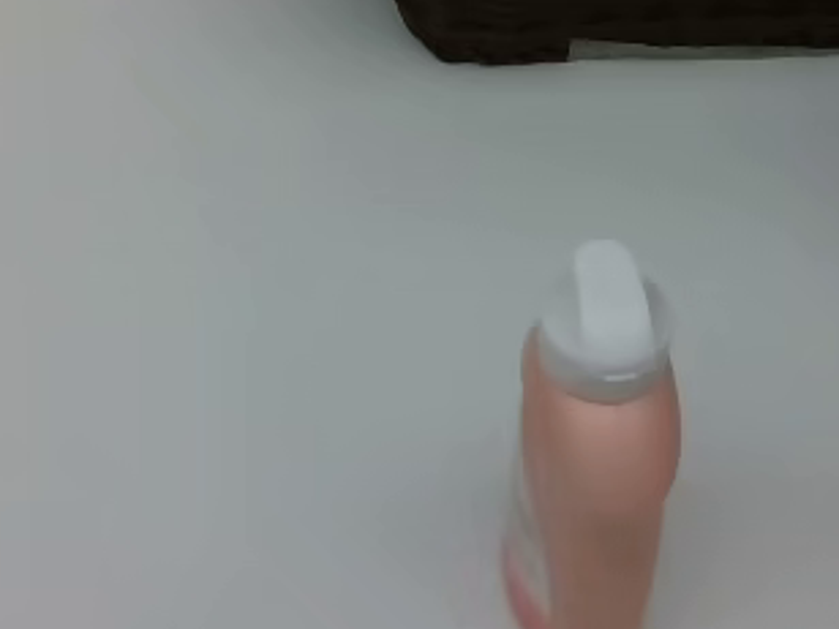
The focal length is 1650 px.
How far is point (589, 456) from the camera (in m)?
0.340
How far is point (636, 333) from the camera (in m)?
0.333
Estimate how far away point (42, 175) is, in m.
0.502
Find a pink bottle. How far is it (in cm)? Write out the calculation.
Location: (595, 472)
Opposite edges: (522, 453), (674, 468)
Apparent size = sqrt((674 - 522)^2 + (468 - 453)^2) = 153 px
Physical size: about 3.3 cm
Depth = focal length * physical size / apparent size = 1650 * 3.3 / 153 = 35.6 cm
